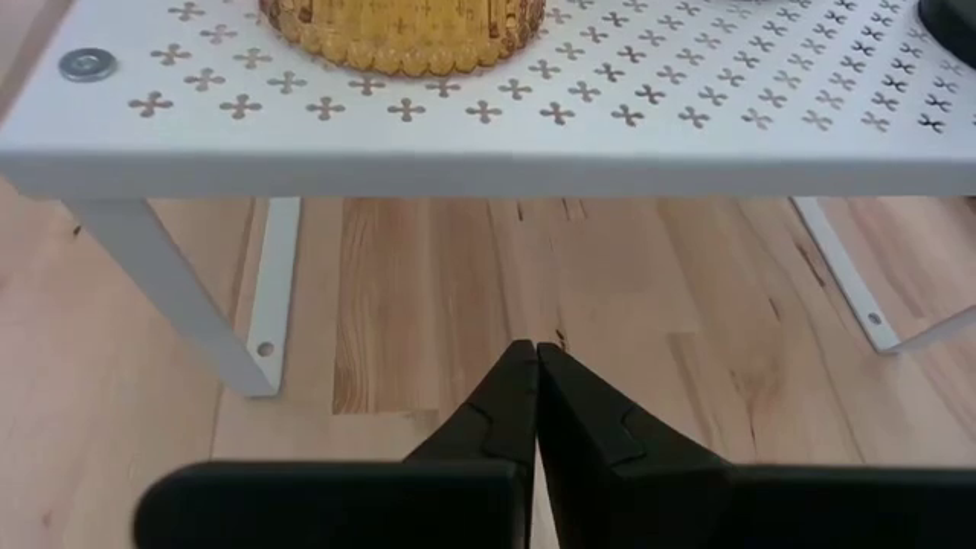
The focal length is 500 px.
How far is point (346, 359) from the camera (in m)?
0.21
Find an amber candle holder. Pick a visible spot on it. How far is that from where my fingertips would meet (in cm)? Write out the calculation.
Where the fingertips would meet: pixel (536, 362), depth ≈ 10.9 cm
Amber candle holder: pixel (412, 37), depth ≈ 10.1 cm
Forward = object depth − fingertip depth = 10.1 − 10.9 = -0.8 cm
Right of the fingertips ≈ -2.6 cm
Down from the fingertips ≈ -6.8 cm
Distance = √(forward² + right² + down²) = √((-0.8)² + (-2.6)² + (-6.8)²) = 7.3 cm
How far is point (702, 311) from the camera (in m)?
0.24
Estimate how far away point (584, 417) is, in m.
0.07
